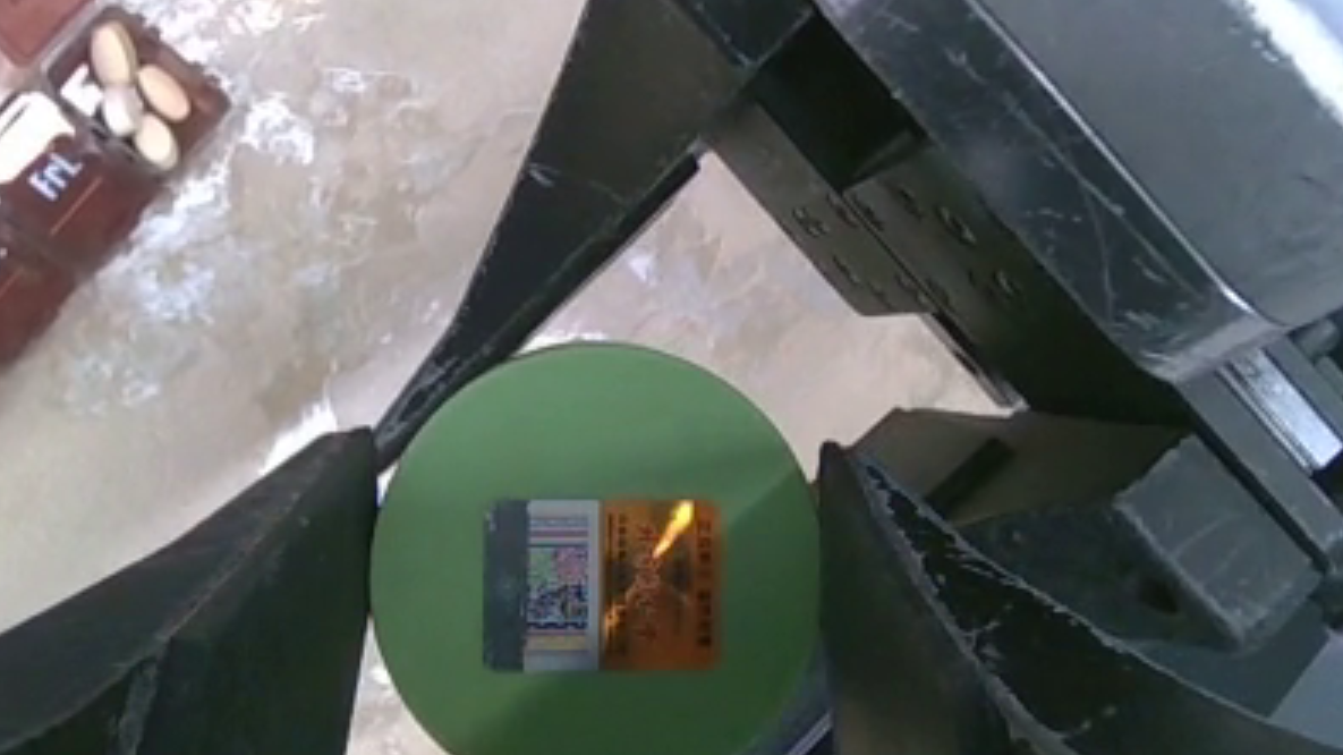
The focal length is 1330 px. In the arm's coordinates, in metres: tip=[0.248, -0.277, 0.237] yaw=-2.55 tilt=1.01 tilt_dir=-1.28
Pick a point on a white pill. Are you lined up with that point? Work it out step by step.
White pill: pixel (164, 96)
Spot straight below the gripper: (594, 464)
Gap right in the image ≈ -0.030 m
Gap up in the image ≈ 0.079 m
Image right, in the arm's axes = (cos(yaw), sin(yaw)) = (cos(-2.55), sin(-2.55)) = (-0.830, -0.558)
Image up, in the arm's axes = (-sin(yaw), cos(yaw)) = (0.558, -0.830)
Move = gap right · image right + gap up · image up = -0.030 · (-0.830, -0.558) + 0.079 · (0.558, -0.830) = (0.069, -0.049) m
New position = tip + move = (0.248, -0.277) + (0.069, -0.049) = (0.317, -0.326) m
Length of the move = √(0.069² + (-0.049)²) = 0.085 m
Lined up (within 0.02 m)? 0.085 ≥ 0.02, so no
